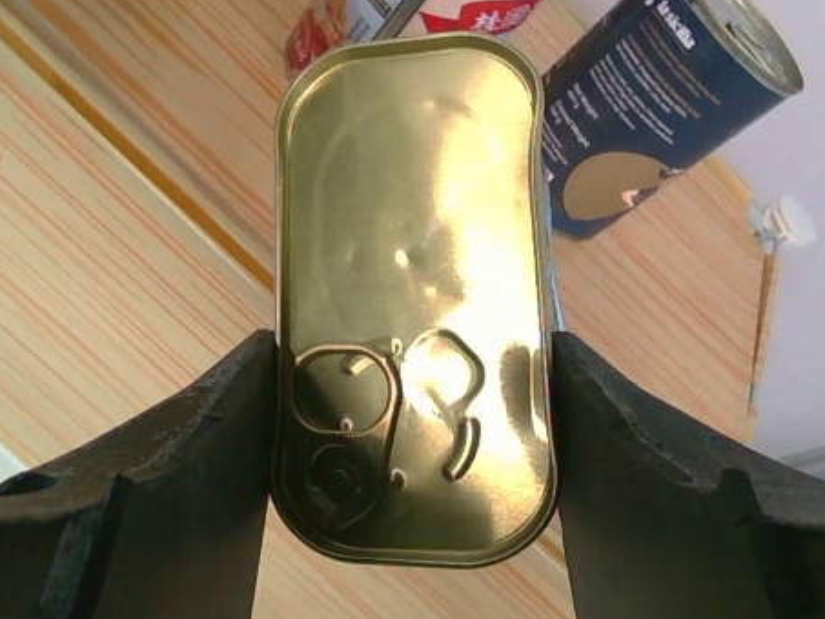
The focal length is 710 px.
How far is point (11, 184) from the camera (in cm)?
24.7
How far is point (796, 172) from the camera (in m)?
0.601
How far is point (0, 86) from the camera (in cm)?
21.6
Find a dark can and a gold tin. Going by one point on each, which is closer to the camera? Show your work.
Dark can: at (683, 64), depth ≈ 25.8 cm
Gold tin: at (412, 457), depth ≈ 12.3 cm
Depths: 12.3 < 25.8
Closer to the camera: gold tin
